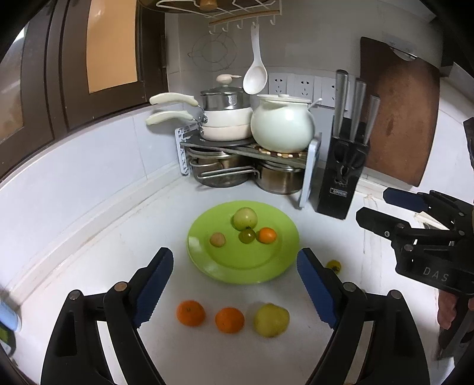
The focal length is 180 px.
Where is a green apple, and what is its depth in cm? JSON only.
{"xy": [245, 218], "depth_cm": 36.3}
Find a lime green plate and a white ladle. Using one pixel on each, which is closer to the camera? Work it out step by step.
Lime green plate: pixel (237, 266), depth ≈ 30.8 cm
White ladle: pixel (254, 77), depth ≈ 40.3 cm
Compare the depths: 30.8 < 40.3
Answer: lime green plate
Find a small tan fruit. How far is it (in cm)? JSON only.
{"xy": [217, 239], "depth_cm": 34.0}
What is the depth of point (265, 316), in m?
0.198
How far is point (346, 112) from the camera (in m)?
0.412
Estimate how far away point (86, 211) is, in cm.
34.8
